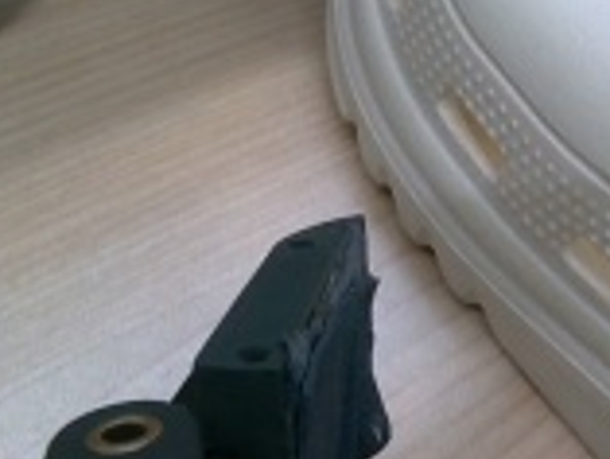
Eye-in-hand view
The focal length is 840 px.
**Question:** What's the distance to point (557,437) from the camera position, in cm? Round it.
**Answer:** Approx. 16 cm.

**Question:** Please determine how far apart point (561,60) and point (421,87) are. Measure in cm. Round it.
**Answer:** Approx. 3 cm.

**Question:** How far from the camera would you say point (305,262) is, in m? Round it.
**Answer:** Approx. 0.09 m.

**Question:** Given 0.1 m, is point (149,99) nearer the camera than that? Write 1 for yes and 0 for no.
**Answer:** 0

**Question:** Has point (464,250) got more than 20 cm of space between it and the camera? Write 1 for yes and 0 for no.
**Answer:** 0

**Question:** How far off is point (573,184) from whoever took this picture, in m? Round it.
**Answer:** Approx. 0.13 m.

